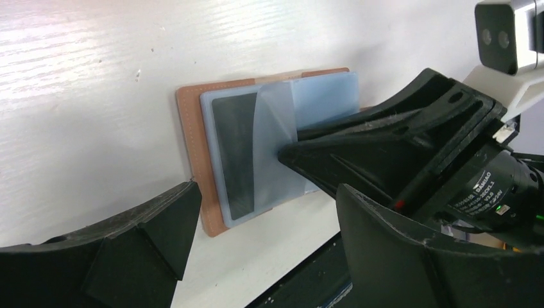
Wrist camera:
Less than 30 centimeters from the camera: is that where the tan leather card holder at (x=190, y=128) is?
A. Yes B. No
A. Yes
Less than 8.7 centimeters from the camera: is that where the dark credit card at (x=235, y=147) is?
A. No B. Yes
A. No
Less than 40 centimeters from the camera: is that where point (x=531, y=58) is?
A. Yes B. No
A. Yes
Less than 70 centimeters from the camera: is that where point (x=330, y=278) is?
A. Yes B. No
A. Yes
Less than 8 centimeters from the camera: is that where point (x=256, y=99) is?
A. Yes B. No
B. No
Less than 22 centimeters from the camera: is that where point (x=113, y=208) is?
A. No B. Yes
B. Yes
